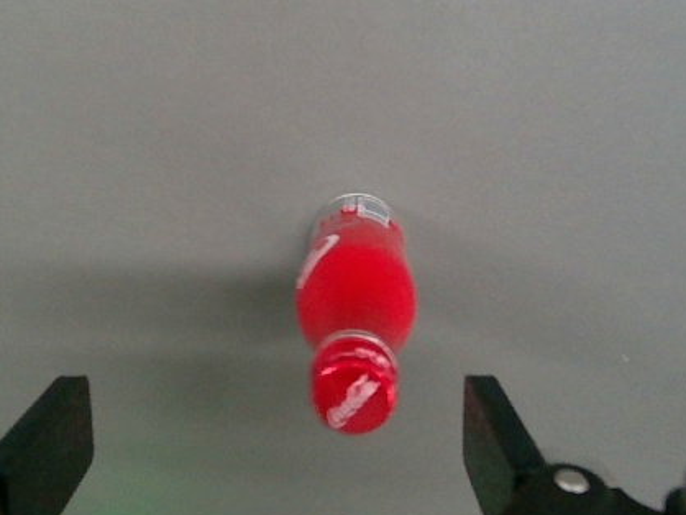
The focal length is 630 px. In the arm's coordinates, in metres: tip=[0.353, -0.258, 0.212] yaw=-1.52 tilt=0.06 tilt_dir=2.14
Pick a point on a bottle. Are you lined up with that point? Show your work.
Bottle: at (355, 289)
Where the gripper would land: (313, 204)
Error right in the image ≈ 0.022 m
Error up in the image ≈ -0.005 m
Image right, in the arm's axes = (cos(yaw), sin(yaw)) = (cos(-1.52), sin(-1.52)) = (0.051, -0.999)
Image up, in the arm's axes = (-sin(yaw), cos(yaw)) = (0.999, 0.051)
Move = error right × image right + error up × image up = 0.022 × (0.051, -0.999) + (-0.005) × (0.999, 0.051) = (-0.004, -0.022) m
Goal = tip + move = (0.353, -0.258) + (-0.004, -0.022) = (0.349, -0.280) m
Length of the move = √((-0.004)² + (-0.022)²) = 0.022 m
Lined up (within 0.02 m)? 0.022 ≥ 0.02, so no
